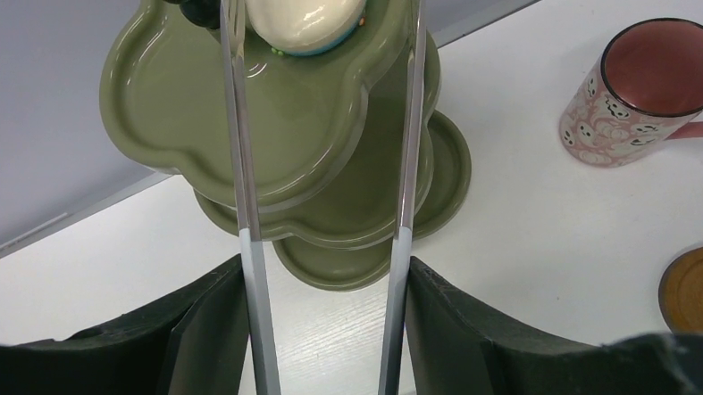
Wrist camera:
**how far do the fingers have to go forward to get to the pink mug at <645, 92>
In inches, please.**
roughly 8.8 inches

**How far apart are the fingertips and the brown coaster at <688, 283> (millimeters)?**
roughly 385 millimeters

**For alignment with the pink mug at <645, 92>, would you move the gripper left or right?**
right

